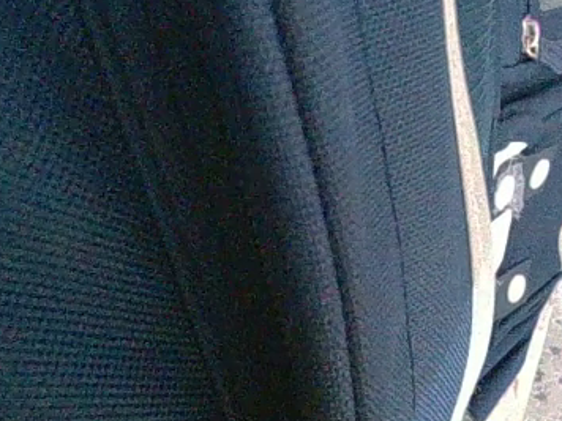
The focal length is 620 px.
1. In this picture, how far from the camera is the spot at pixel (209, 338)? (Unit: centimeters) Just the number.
7.5
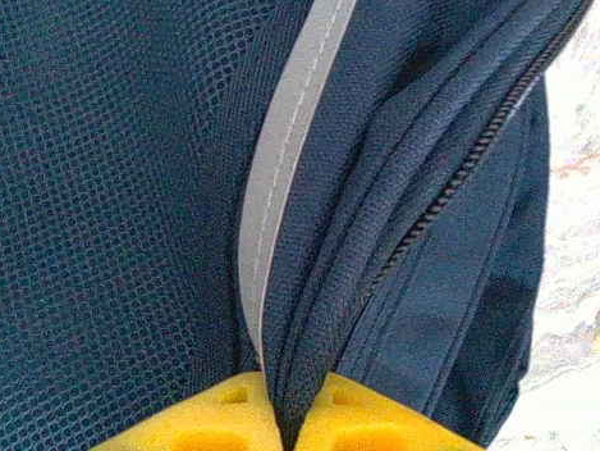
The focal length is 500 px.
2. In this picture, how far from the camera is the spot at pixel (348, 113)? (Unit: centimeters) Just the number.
8.6
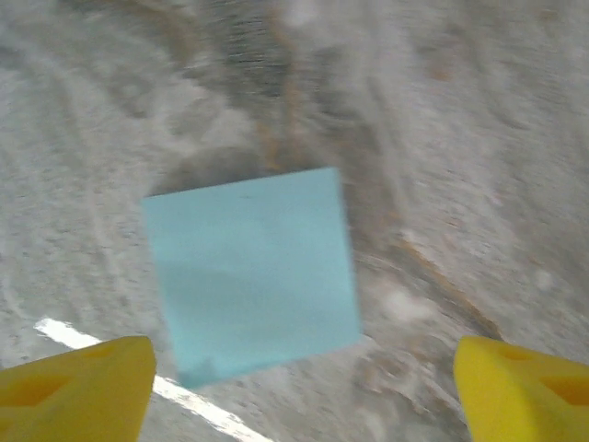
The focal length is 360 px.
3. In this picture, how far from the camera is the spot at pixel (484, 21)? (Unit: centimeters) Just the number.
16.3
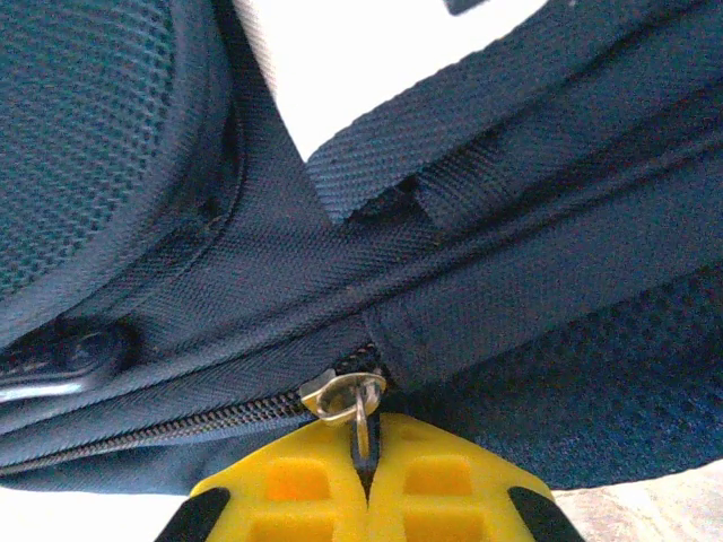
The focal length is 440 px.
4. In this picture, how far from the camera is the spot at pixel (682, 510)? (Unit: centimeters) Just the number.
13.0
